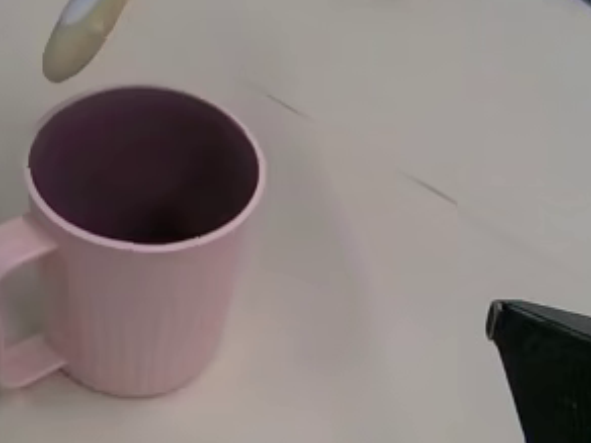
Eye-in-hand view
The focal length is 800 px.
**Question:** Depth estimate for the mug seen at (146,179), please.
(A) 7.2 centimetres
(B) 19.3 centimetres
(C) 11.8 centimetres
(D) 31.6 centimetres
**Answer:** (D) 31.6 centimetres

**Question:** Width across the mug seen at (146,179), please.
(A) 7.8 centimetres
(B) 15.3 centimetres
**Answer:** (A) 7.8 centimetres

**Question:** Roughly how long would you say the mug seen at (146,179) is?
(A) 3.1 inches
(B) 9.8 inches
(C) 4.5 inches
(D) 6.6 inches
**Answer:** (C) 4.5 inches

